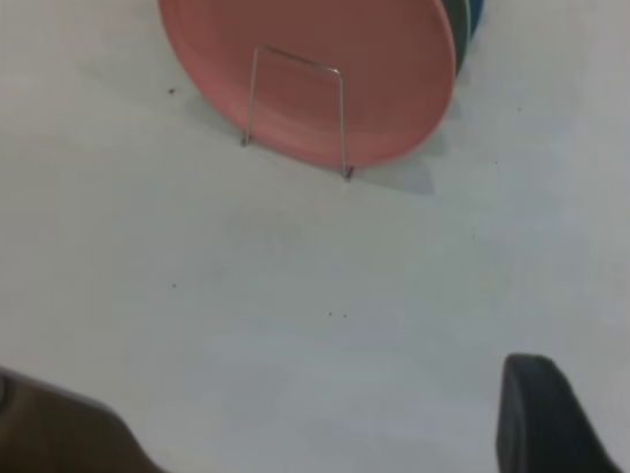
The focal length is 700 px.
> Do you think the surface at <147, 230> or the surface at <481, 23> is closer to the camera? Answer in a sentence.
Of the surface at <147, 230> and the surface at <481, 23>, the shallower in depth is the surface at <147, 230>.
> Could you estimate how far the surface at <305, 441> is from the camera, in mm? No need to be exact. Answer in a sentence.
Along the camera's viewing axis, the surface at <305, 441> is 421 millimeters out.
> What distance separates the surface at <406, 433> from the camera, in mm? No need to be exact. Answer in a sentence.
Looking through the camera, the surface at <406, 433> is about 426 millimeters away.
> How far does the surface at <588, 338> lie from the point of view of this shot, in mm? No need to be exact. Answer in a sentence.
From the viewpoint of this photo, the surface at <588, 338> is 464 millimeters away.
